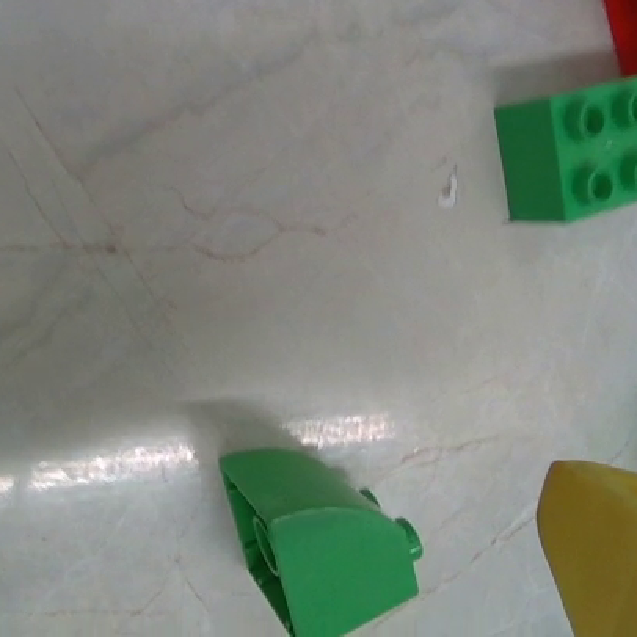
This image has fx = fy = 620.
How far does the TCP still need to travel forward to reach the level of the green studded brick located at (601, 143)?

about 8.2 cm

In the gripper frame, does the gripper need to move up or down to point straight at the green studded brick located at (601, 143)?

up

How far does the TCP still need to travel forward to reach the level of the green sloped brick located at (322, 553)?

about 1.6 cm

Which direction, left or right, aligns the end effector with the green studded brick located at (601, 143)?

right

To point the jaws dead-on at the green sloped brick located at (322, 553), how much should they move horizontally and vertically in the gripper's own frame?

right 1.6 cm, down 3.3 cm

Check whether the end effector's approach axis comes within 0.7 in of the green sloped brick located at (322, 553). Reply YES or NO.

NO

